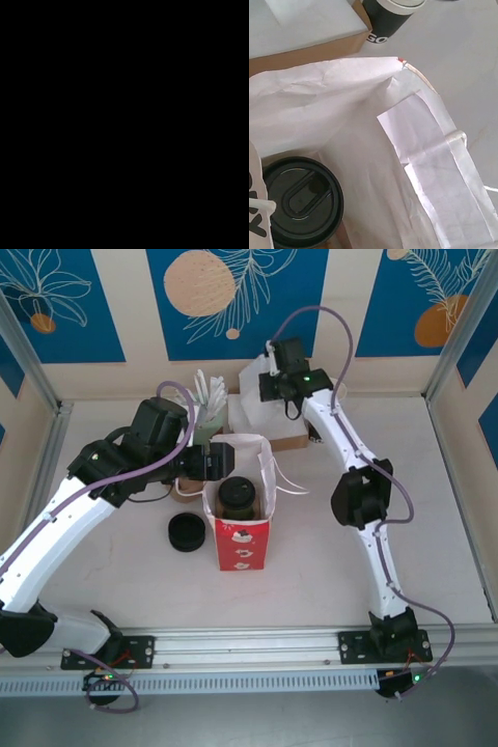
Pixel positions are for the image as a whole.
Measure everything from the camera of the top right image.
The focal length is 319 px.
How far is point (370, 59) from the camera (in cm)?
19.9
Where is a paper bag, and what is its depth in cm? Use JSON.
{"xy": [445, 202], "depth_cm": 22.1}
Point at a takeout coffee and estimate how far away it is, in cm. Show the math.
Pixel: (301, 202)
Edge pixels: (299, 157), (312, 247)
Size in the image = sqrt((312 - 299)^2 + (247 - 157)^2) = 91 px
Real size: about 8.5 cm
Depth = focal length * real size / size in the image = 319 * 8.5 / 91 = 29.8 cm
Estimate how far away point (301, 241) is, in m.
0.28
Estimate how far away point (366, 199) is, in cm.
32.0
